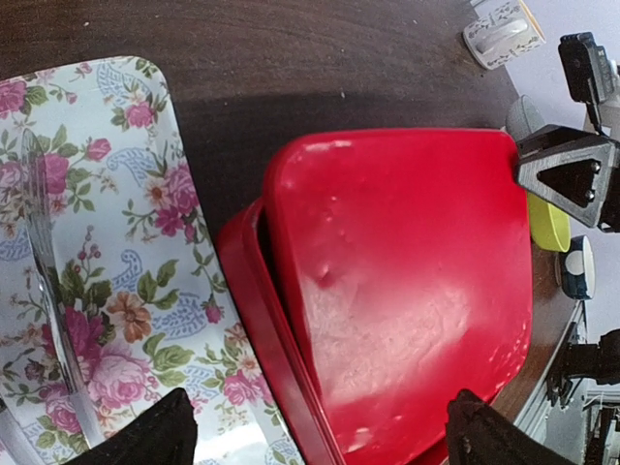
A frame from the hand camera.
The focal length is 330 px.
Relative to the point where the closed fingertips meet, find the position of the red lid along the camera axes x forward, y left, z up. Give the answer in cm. (4.6, -3.4, 5.9)
